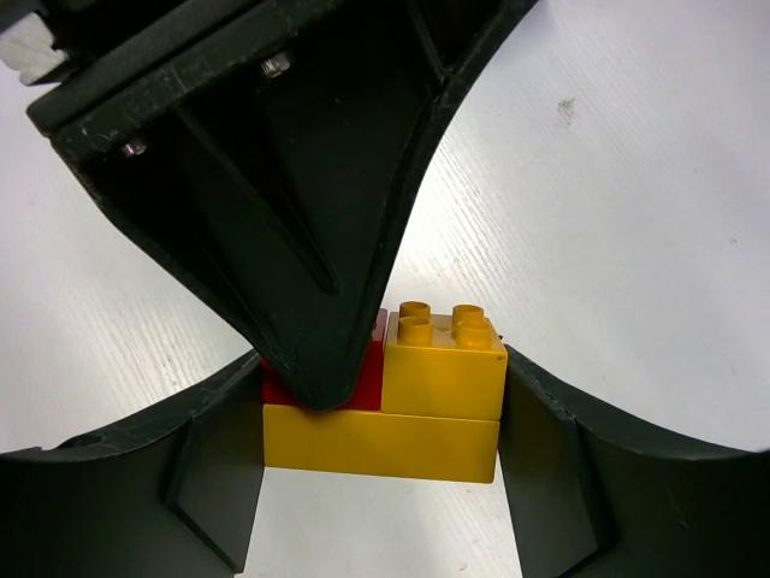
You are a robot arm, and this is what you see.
**What camera-frame translation would place the red lego at (x=367, y=396) exactly where the yellow lego at (x=445, y=366) is (left/right, up/down, forward/back)? Use inches. Use signs: + is right and down and forward.**
+0.8, -0.3, -0.1

**Is the yellow lego at (x=445, y=366) narrow enough for fingers limited to a 0.6 inches opening?**
no

